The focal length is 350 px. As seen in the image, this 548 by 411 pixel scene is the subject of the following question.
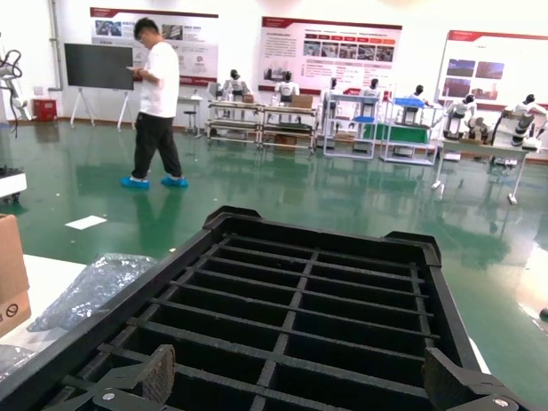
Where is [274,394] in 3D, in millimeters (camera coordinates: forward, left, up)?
(273, -1, -150)

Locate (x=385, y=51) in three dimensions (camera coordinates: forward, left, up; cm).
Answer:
(649.9, -208.8, 291.0)

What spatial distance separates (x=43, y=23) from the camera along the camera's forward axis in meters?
6.84

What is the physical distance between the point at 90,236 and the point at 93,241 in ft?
0.29

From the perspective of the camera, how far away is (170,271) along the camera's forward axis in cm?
41.9

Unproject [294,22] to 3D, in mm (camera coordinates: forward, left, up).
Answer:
(6655, -391, 3517)

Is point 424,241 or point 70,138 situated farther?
point 70,138

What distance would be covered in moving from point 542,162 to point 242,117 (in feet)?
19.60

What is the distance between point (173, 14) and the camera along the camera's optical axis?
6955 millimetres

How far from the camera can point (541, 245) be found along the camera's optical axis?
10.100 feet

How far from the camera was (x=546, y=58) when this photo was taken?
604.1 cm

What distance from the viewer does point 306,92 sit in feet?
22.79

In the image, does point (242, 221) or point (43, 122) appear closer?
point (242, 221)

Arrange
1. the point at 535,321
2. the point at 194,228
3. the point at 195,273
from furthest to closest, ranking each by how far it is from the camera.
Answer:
the point at 194,228 > the point at 535,321 > the point at 195,273

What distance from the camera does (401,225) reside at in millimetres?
3358

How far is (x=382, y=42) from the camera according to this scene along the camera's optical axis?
6.47m

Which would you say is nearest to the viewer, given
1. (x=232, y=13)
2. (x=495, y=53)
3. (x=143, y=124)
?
(x=143, y=124)

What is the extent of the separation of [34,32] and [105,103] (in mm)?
1709

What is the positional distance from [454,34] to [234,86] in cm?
413.7

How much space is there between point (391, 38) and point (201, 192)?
4920mm

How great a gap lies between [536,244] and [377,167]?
3304 millimetres

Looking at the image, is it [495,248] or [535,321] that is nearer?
[535,321]

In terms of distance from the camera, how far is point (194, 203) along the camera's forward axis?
3476mm
